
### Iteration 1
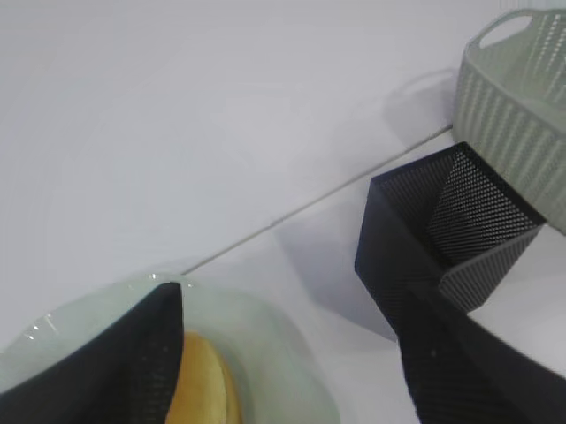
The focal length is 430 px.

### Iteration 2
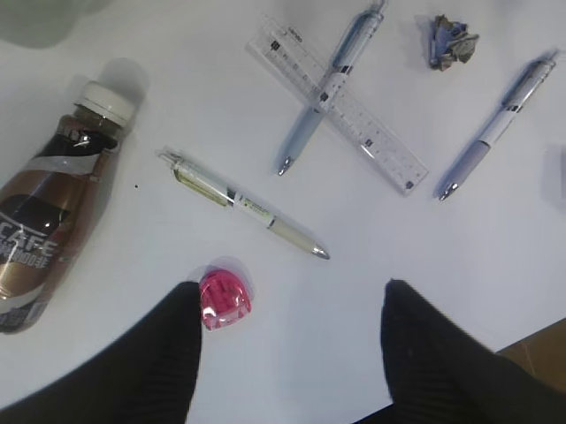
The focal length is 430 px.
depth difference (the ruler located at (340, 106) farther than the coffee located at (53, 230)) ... 5.9 centimeters
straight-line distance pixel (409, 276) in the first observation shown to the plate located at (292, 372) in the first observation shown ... 9.2 centimeters
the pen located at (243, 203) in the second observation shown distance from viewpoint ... 32.2 centimeters
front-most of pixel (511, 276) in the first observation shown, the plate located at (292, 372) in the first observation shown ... the plate located at (292, 372) in the first observation shown
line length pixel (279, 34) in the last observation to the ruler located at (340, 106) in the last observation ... 6.8 centimeters
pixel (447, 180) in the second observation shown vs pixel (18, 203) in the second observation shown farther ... pixel (447, 180) in the second observation shown
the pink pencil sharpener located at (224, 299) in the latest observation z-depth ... 32.2 centimeters
